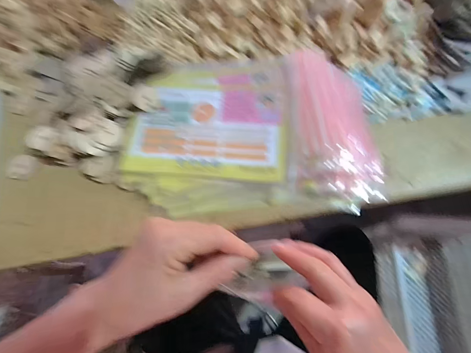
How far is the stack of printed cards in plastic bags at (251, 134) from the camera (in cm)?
32.6
